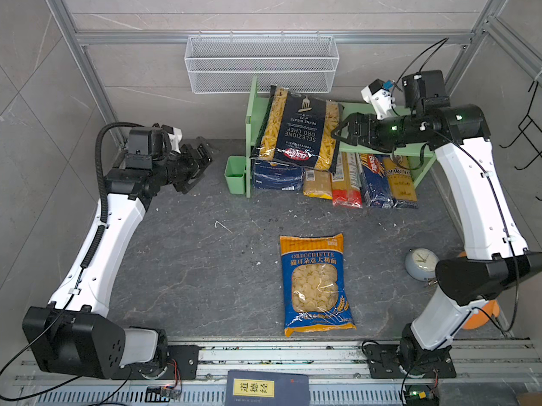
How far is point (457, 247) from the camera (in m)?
0.942
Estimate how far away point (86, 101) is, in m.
1.036
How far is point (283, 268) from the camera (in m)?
0.895
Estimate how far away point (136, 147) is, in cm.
56.8
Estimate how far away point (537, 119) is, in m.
0.759
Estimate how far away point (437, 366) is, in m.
0.742
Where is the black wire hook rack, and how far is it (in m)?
(528, 127), 0.780 m
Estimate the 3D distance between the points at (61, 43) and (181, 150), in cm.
56.0
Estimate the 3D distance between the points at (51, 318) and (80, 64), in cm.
82.9
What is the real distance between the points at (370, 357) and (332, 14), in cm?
90.5
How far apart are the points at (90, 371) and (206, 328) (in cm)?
42.7
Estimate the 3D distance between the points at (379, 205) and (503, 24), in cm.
59.3
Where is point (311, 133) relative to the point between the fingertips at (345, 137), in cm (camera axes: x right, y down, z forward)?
-7.0, -1.6, 5.4
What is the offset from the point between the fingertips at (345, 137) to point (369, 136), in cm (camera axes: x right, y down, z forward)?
1.8, 0.8, -11.0
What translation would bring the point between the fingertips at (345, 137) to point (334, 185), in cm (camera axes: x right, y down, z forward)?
1.9, 12.3, 17.8
